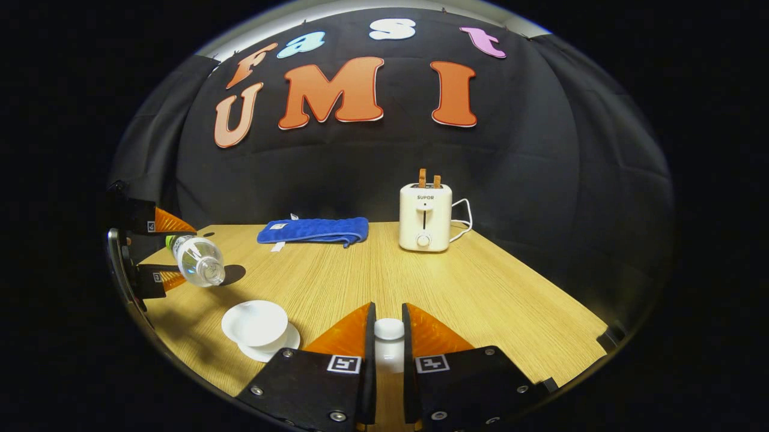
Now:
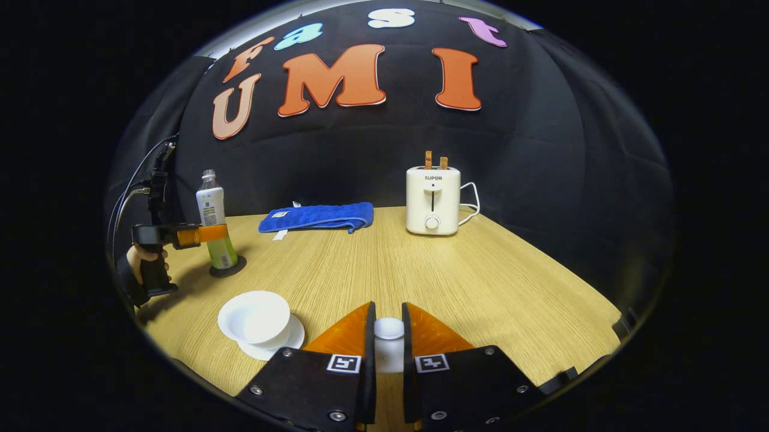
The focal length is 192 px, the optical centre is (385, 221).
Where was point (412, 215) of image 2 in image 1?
[404, 232]
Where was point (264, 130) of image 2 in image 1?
[265, 141]
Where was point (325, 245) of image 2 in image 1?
[321, 258]
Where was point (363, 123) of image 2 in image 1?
[360, 139]
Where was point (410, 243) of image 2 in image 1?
[401, 259]
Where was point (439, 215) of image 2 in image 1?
[430, 232]
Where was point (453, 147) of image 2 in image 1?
[448, 163]
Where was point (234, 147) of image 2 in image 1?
[235, 157]
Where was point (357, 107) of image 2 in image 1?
[355, 123]
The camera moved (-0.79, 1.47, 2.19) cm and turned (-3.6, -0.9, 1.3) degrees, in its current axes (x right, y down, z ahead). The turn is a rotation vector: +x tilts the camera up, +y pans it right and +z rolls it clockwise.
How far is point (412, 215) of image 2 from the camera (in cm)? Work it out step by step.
Same point in image 1: (404, 232)
Lens distortion: small
Without the rotation = (404, 232) rotated by (3.6, 0.9, -1.3) degrees = (407, 219)
Parallax in x = 407 − 412 = -5 px, too small to triangulate
Depth ≈ 46.5 cm
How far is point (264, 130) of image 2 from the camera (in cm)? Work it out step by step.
Same point in image 1: (265, 141)
Lens distortion: too large to triangulate
Depth ≈ 53.2 cm
